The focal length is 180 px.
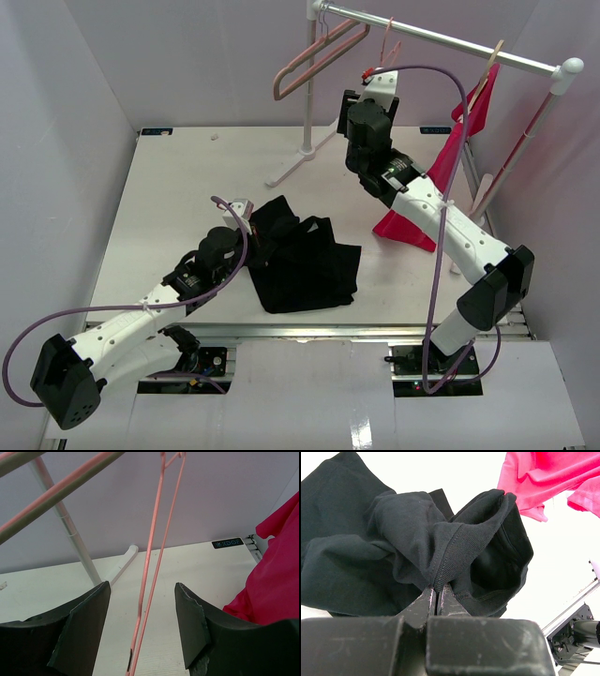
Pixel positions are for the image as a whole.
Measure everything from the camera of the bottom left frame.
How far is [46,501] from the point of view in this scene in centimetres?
24.0

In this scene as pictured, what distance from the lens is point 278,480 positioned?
0.515 m

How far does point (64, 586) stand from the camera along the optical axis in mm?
578

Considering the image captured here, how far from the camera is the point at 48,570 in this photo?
61.5cm

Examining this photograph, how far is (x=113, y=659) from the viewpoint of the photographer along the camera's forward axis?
1.495 ft

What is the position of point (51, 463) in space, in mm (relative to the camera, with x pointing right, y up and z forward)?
(-211, 220, 387)

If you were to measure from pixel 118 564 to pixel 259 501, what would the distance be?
19.14 inches

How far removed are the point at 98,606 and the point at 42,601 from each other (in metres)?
0.532

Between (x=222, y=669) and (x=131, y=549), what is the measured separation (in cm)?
57.9

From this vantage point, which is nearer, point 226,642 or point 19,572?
point 226,642

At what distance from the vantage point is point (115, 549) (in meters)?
0.635

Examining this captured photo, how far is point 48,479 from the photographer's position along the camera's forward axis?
260mm

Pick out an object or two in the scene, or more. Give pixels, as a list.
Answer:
- wire hanger (150,552)

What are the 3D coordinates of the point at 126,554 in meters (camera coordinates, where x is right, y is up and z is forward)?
(-0.080, 0.040, 0.616)

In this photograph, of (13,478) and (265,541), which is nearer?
(13,478)

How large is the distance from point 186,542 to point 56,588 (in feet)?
1.522

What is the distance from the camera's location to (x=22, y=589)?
22.79 inches

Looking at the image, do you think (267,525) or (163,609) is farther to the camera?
(163,609)
